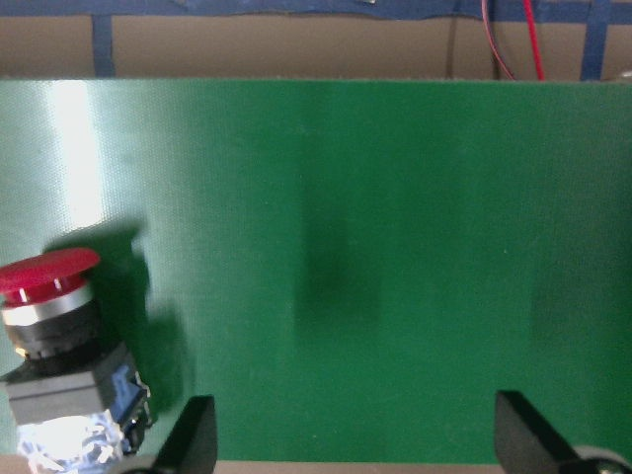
What horizontal-and-vertical displacement aligns the gripper with the red-capped button?
A: 0.106 metres right / 0.044 metres up
B: 0.106 metres left / 0.044 metres up
C: 0.106 metres right / 0.044 metres down
D: 0.106 metres left / 0.044 metres down
-> B
How far away does the red-capped button sit from the point where this was shot?
A: 0.265 metres
B: 0.152 metres
-> B
